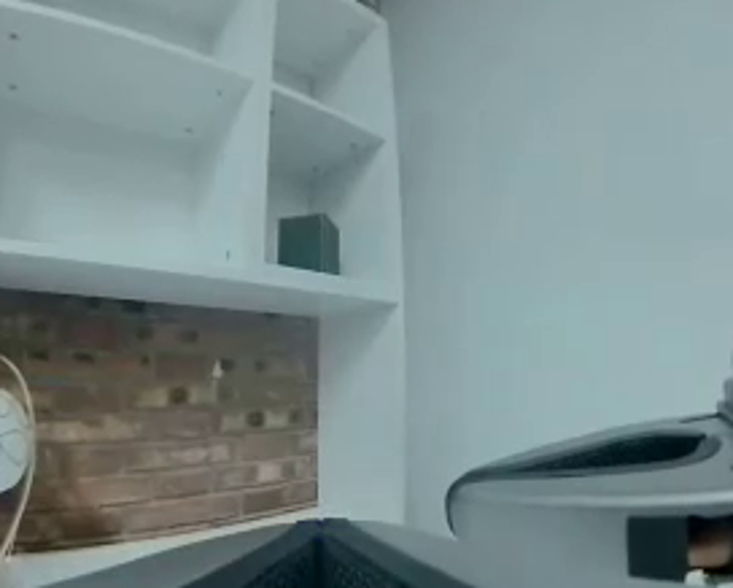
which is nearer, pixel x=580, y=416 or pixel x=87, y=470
Between pixel x=87, y=470 and pixel x=580, y=416, the nearer to the camera turns out to be pixel x=87, y=470.

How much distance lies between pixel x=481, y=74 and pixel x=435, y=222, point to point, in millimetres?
From pixel x=481, y=74 to pixel x=435, y=222 it is 422 millimeters.

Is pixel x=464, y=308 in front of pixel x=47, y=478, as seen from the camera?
No.

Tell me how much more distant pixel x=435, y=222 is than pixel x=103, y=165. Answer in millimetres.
Pixel x=435, y=222 sits deeper in the scene than pixel x=103, y=165, by 483 millimeters.

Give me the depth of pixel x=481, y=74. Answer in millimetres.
Pixel x=481, y=74 appears at a camera distance of 1032 millimeters.

